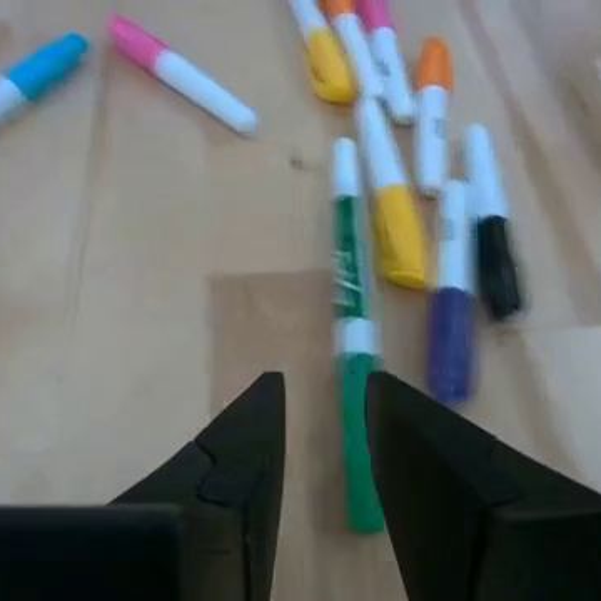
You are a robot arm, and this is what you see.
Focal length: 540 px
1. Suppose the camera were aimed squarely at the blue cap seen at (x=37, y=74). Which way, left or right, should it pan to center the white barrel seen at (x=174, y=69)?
right
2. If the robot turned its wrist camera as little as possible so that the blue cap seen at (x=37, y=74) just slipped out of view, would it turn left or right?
right
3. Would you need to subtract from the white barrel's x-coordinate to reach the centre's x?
no
